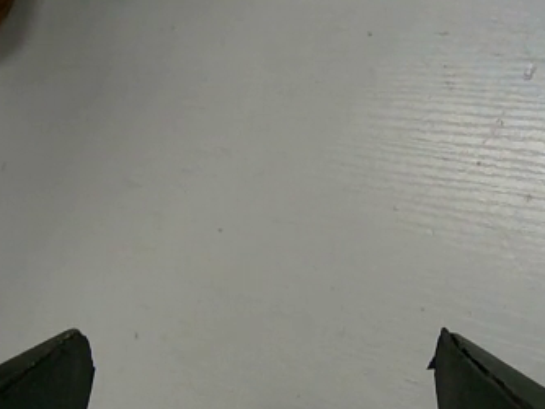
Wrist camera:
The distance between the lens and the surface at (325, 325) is 0.274 m.
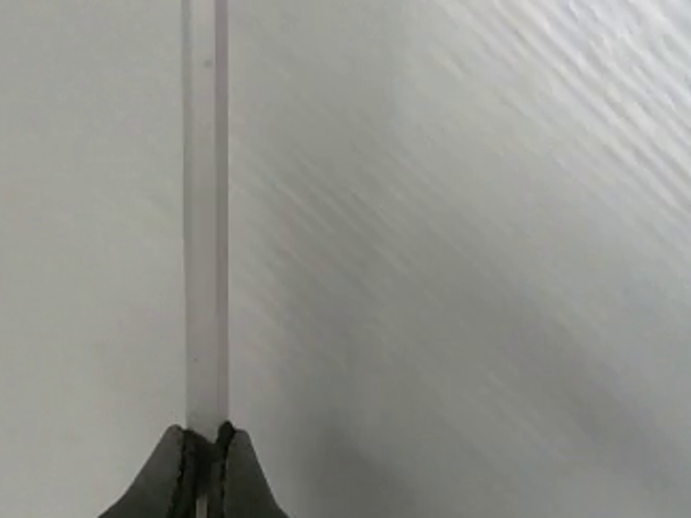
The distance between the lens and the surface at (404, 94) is 0.213 m.
